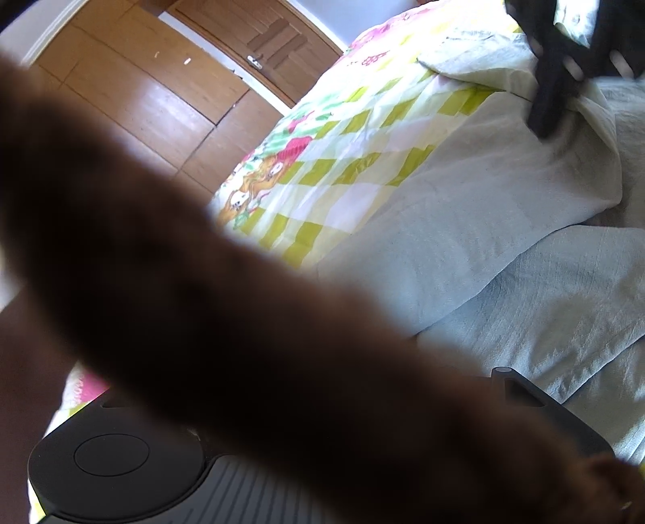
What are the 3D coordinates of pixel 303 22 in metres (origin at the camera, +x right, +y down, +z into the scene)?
(-0.215, -2.672, 2.308)

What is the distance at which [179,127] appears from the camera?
6.026 ft

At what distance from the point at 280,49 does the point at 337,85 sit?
241.9 centimetres

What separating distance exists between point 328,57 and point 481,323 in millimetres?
3373

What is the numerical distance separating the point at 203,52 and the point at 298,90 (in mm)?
1121

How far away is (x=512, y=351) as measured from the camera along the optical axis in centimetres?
11.6

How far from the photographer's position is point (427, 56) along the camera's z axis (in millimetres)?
411

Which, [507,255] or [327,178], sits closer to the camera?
[507,255]

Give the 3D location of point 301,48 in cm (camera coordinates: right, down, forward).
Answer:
(-23.0, -234.3, 241.8)

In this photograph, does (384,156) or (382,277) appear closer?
(382,277)

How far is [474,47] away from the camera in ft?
1.03

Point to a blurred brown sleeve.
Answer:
(241, 343)

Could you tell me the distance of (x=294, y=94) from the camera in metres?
2.58

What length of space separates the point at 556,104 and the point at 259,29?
324.4 centimetres

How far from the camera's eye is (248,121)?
2047 millimetres

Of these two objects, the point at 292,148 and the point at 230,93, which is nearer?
the point at 292,148

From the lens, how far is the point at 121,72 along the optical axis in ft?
4.79

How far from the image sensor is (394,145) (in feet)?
0.99
